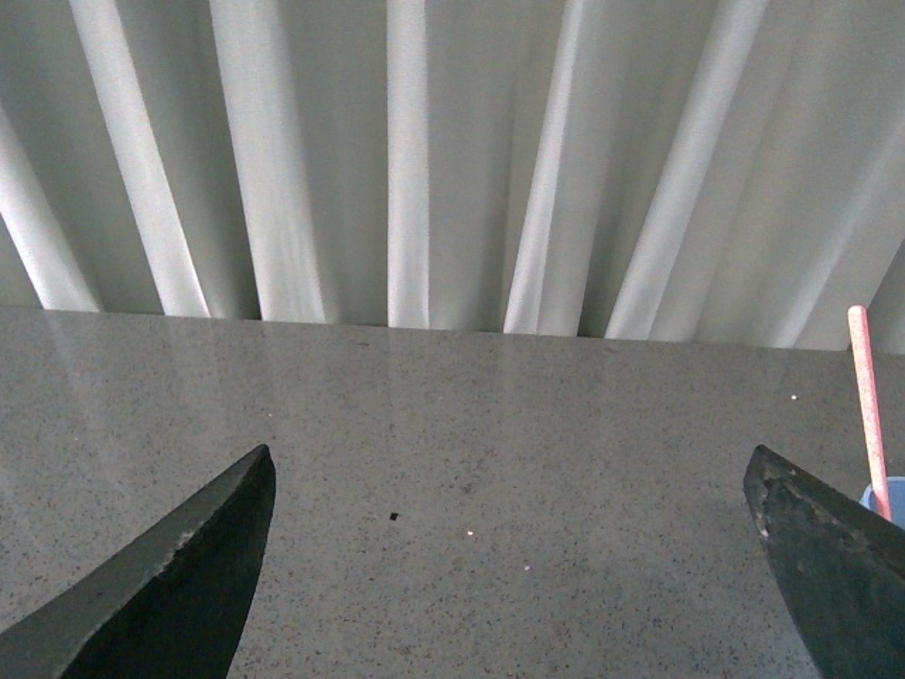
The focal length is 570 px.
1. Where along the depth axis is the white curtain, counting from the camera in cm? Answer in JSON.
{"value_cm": 54.0}
